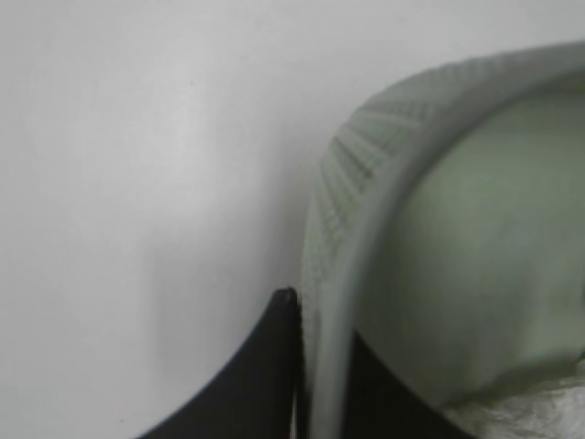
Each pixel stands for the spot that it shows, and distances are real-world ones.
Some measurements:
What is the direct line distance between pixel column 421, row 80 and pixel column 18, row 132? 16.6 centimetres
What is the direct line distance between pixel column 180, row 86 and pixel column 182, row 190? 4.3 centimetres
What is the direct line distance between pixel column 78, row 176 and pixel column 462, row 76? 16.5 centimetres
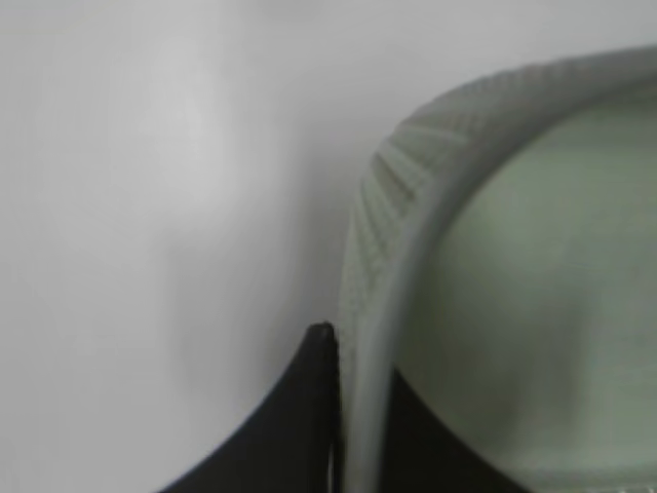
What is the direct line distance between pixel column 370, row 424 and pixel column 232, row 418? 15.8 centimetres
What is the direct line distance between pixel column 506, row 245 and pixel column 168, row 370? 14.4 centimetres
What is the direct line distance between pixel column 626, row 209 and pixel column 224, row 430? 18.2 centimetres
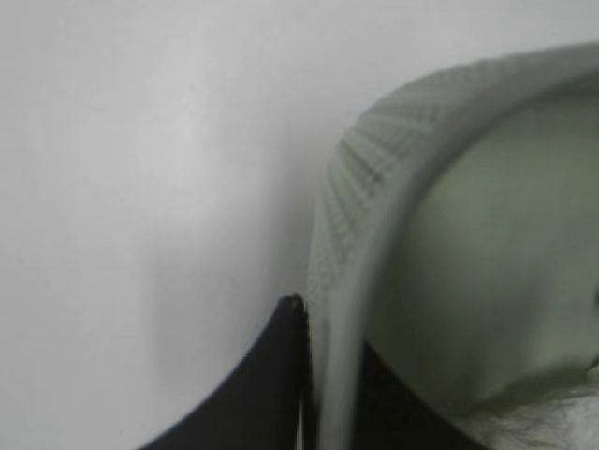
What is the direct line distance between pixel column 349, row 59 and pixel column 288, row 276? 9.3 centimetres
What is the direct line distance between pixel column 24, row 418 and pixel column 70, row 155? 11.6 centimetres
What is the direct line distance between pixel column 558, row 154 and pixel column 54, row 17? 19.7 centimetres
